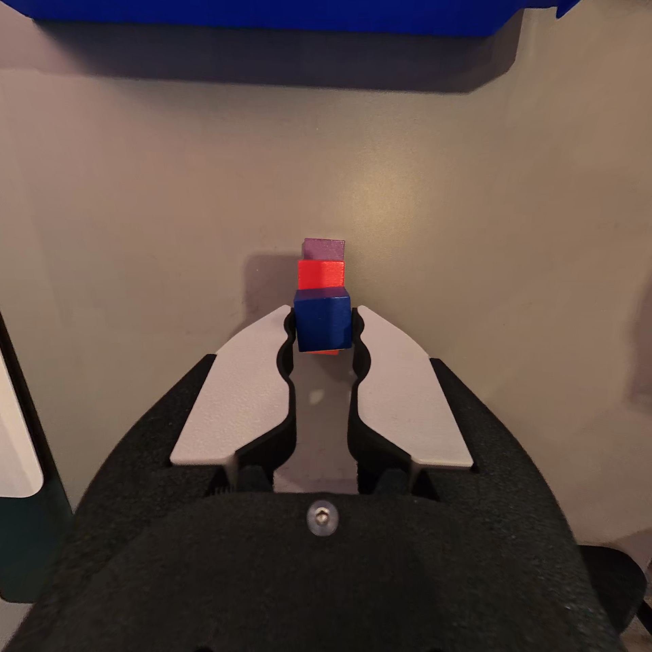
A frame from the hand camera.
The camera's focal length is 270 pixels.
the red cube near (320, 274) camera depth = 6 inches
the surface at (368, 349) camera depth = 4 inches
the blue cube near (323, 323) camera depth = 5 inches
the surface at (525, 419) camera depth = 9 inches
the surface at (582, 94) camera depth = 6 inches
